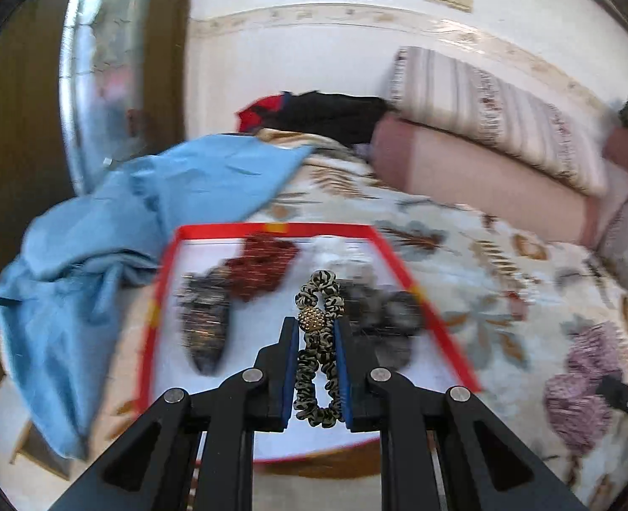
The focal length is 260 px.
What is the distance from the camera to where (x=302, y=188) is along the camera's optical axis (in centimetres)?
51.6

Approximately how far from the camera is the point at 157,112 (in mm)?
814

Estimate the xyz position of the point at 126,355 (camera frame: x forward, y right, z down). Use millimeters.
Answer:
(181, -174, 92)

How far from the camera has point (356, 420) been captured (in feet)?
0.213

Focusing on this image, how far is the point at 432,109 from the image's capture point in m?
0.510

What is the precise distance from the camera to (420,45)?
0.622 m

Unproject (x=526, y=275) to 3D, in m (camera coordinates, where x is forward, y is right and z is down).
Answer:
(0.356, 0.388, 0.036)

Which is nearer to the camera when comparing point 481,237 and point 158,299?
point 158,299

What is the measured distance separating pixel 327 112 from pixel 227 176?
415mm

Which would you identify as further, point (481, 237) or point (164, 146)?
point (164, 146)

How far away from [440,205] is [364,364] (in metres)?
0.581

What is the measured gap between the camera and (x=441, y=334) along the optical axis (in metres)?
0.222

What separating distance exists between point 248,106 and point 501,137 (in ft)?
2.833

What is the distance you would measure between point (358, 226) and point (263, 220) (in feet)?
0.476

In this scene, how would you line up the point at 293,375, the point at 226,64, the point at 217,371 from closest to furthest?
the point at 293,375, the point at 217,371, the point at 226,64

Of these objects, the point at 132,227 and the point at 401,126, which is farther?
the point at 401,126

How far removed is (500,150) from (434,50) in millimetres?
447

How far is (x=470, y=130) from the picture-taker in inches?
19.70

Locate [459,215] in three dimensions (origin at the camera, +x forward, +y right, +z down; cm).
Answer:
(53.2, 33.9, -9.4)

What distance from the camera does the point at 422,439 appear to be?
49 millimetres

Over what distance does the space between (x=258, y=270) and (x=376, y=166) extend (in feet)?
1.815

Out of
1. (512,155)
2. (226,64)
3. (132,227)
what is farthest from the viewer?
(226,64)

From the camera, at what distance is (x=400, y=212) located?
48.6cm
